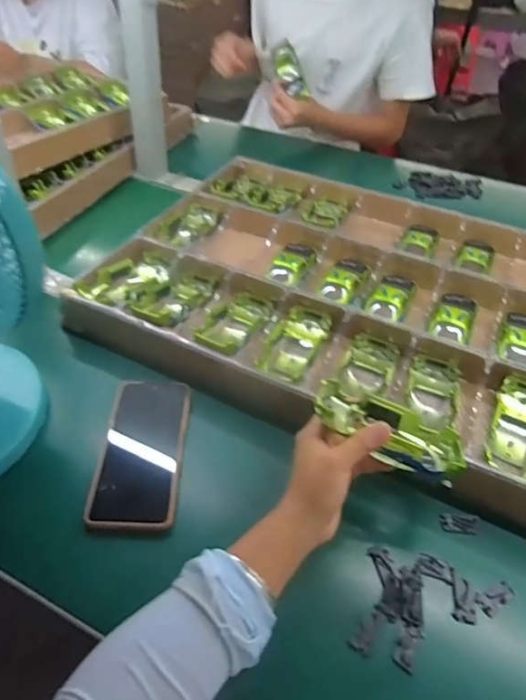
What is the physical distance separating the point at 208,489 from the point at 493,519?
26.7 cm

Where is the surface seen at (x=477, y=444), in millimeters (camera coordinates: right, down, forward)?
(204, 89, 499)

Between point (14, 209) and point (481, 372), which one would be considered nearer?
point (14, 209)

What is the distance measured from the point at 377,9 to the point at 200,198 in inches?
22.08

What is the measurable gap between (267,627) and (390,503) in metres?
0.177

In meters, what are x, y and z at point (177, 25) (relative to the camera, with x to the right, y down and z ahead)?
(-0.337, -1.276, 1.902)

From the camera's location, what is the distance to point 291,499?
0.404 m

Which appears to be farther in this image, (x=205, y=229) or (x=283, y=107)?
(x=283, y=107)

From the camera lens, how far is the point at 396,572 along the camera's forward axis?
1.466 ft

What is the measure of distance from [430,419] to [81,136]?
739mm

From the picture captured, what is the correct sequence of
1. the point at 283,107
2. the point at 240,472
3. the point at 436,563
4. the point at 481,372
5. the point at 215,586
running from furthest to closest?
the point at 283,107
the point at 481,372
the point at 240,472
the point at 436,563
the point at 215,586

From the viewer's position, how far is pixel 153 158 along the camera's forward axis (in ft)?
2.939

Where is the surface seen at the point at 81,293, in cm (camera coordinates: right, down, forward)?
(-22.9, -7.3, 62.2)

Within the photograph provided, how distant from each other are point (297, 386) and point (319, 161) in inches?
33.14

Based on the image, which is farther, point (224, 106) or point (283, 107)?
point (224, 106)

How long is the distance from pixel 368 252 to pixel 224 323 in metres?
0.245

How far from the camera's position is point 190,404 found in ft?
1.807

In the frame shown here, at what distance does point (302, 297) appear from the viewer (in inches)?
24.37

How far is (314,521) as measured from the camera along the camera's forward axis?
40.8 cm

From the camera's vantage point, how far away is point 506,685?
0.628 metres

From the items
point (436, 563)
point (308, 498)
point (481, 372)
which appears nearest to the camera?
point (308, 498)

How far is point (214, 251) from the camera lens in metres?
0.756

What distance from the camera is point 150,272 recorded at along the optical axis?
68.2 cm
